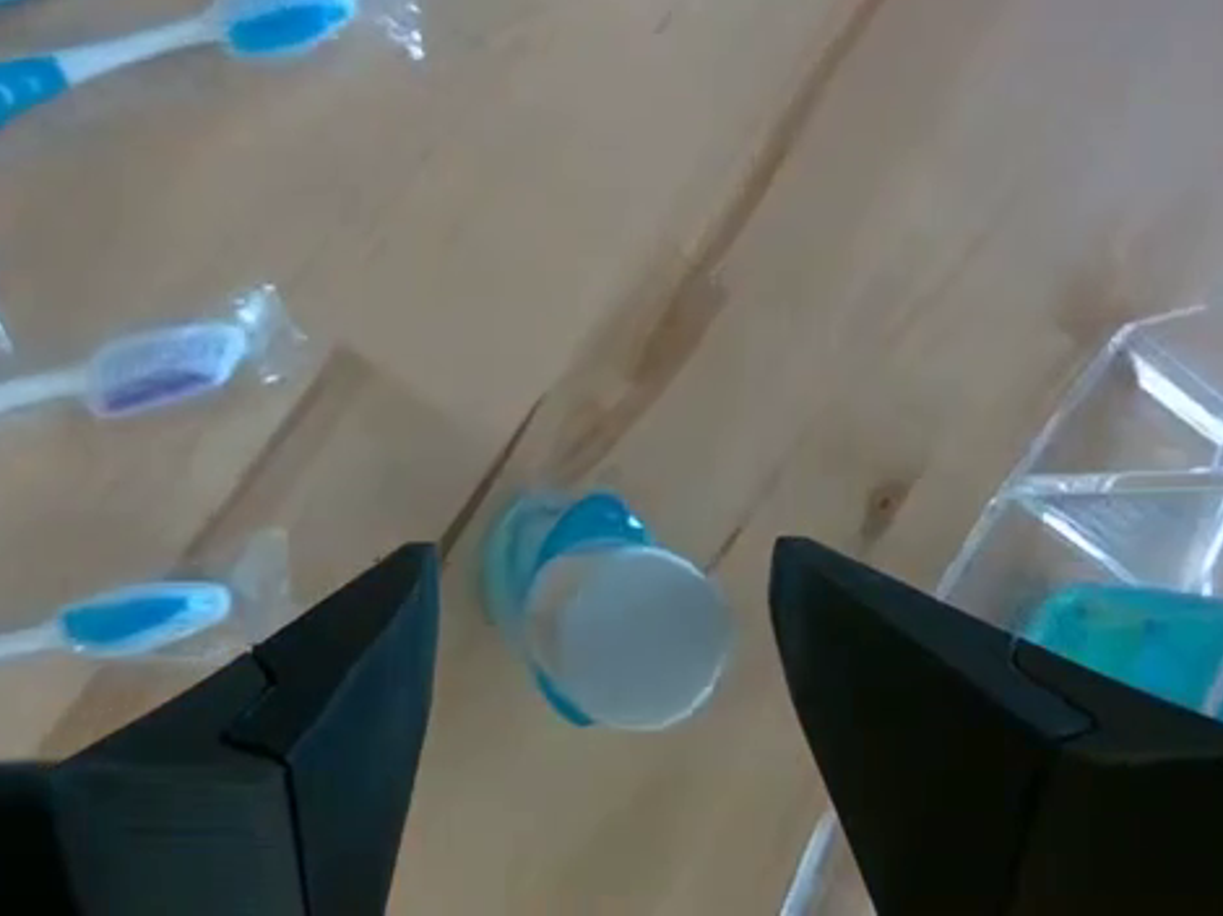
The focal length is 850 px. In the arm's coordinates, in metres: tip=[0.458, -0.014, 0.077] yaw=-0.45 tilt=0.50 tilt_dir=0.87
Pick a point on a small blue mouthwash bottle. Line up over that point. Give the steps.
Small blue mouthwash bottle: pixel (594, 618)
Spot straight below the gripper: (618, 582)
Error right in the picture ~ -0.003 m
Error up in the picture ~ -0.005 m
Picture right, in the arm's axes = (cos(yaw), sin(yaw)) = (cos(-0.45), sin(-0.45)) = (0.900, -0.435)
Picture up, in the arm's axes = (-sin(yaw), cos(yaw)) = (0.435, 0.900)
Move = error right * picture right + error up * picture up = -0.003 * (0.900, -0.435) + (-0.005) * (0.435, 0.900) = (-0.005, -0.003) m
Target = tip + move = (0.458, -0.014) + (-0.005, -0.003) = (0.453, -0.017) m
Length of the move = sqrt((-0.005)**2 + (-0.003)**2) = 0.006 m
Lined up before the move (within 0.02 m)? 0.006 < 0.02, so yes
